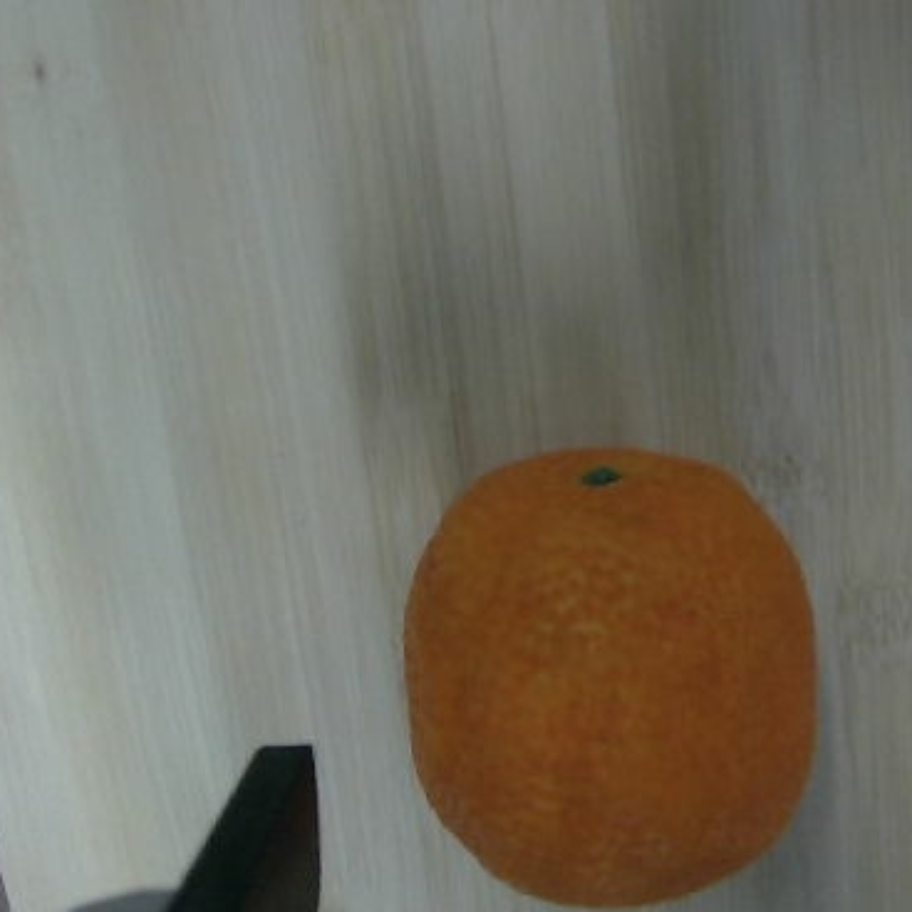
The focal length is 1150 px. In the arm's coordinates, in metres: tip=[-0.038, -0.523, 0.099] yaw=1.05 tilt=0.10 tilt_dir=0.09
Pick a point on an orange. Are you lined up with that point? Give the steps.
Orange: at (608, 630)
Going straight down, the gripper lands at: (645, 718)
Gap right in the picture ≈ -0.006 m
Gap up in the picture ≈ 0.012 m
Picture right, in the arm's axes = (cos(yaw), sin(yaw)) = (cos(1.05), sin(1.05)) = (0.498, 0.867)
Picture up, in the arm's axes = (-sin(yaw), cos(yaw)) = (-0.867, 0.498)
Move = gap right × picture right + gap up × picture up = -0.006 × (0.498, 0.867) + 0.012 × (-0.867, 0.498) = (-0.013, 0.001) m
Target = tip + move = (-0.038, -0.523) + (-0.013, 0.001) = (-0.051, -0.522) m
Length of the move = √((-0.013)² + 0.001²) = 0.013 m
Lined up (within 0.02 m)? 0.013 < 0.02, so yes
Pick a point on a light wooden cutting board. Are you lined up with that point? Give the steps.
Light wooden cutting board: at (268, 214)
Going straight down, the gripper lands at: (645, 718)
Gap right in the picture ≈ -0.065 m
Gap up in the picture ≈ 0.073 m
Picture right, in the arm's axes = (cos(yaw), sin(yaw)) = (cos(1.05), sin(1.05)) = (0.498, 0.867)
Picture up, in the arm's axes = (-sin(yaw), cos(yaw)) = (-0.867, 0.498)
Move = gap right × picture right + gap up × picture up = -0.065 × (0.498, 0.867) + 0.073 × (-0.867, 0.498) = (-0.096, -0.020) m
Target = tip + move = (-0.038, -0.523) + (-0.096, -0.020) = (-0.134, -0.543) m
Length of the move = √((-0.096)² + (-0.020)²) = 0.098 m
Lined up (within 0.02 m)? 0.098 ≥ 0.02, so no
